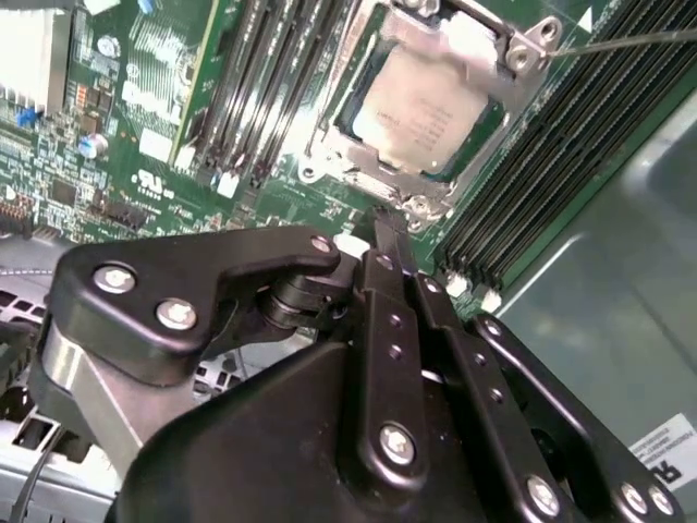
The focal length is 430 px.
Input: Next: the spot at pixel (44,345) or the spot at pixel (673,375), which is closer to the camera?
Output: The spot at pixel (44,345).
Input: Estimate depth: the cpu at (419,109). Use centimetres. No need to be exact.
Output: 17cm.
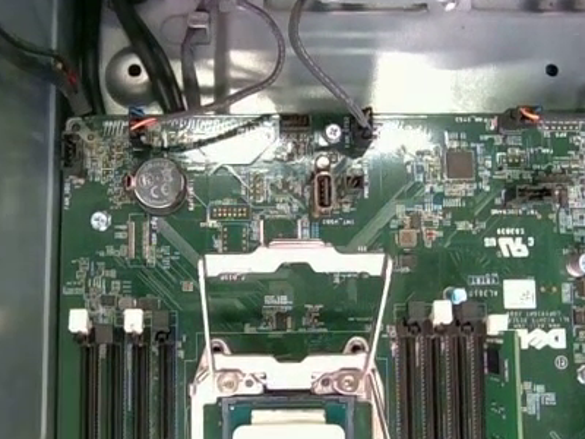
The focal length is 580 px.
Input: Estimate depth: the spot at pixel (227,198). Use centimetres. No need to be exact.
Output: 24cm.
